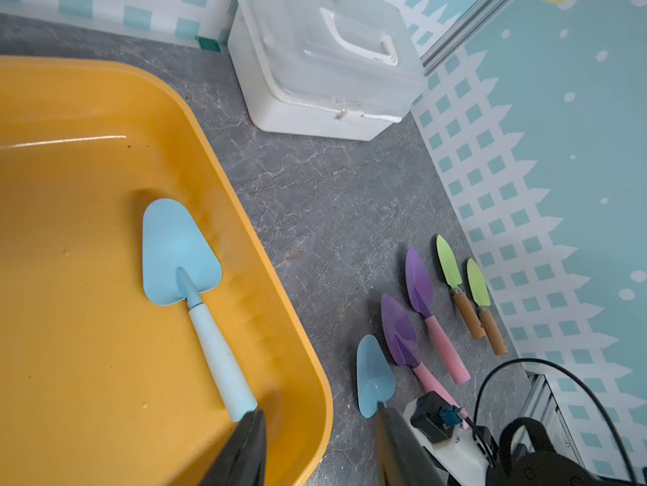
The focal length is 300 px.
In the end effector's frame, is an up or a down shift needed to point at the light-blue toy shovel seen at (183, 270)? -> down
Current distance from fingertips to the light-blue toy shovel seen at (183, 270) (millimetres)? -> 239 millimetres
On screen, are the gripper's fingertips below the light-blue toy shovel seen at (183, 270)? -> yes
